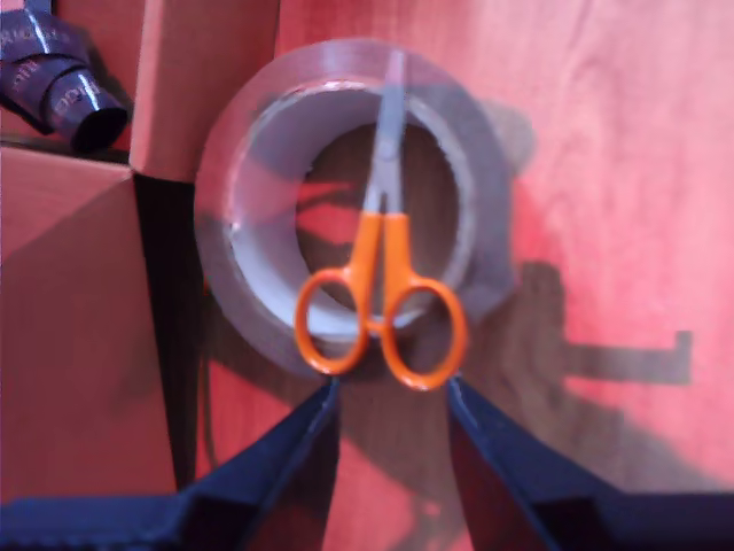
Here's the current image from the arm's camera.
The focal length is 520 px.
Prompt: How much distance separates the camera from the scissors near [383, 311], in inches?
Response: 6.1 in.

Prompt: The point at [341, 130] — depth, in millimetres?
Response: 202 mm.

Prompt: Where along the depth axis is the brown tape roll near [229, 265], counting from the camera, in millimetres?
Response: 175 mm.

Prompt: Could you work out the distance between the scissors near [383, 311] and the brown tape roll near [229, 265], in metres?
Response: 0.057 m.

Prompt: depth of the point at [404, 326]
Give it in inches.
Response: 6.1 in.

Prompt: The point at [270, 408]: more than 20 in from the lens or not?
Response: Nope.

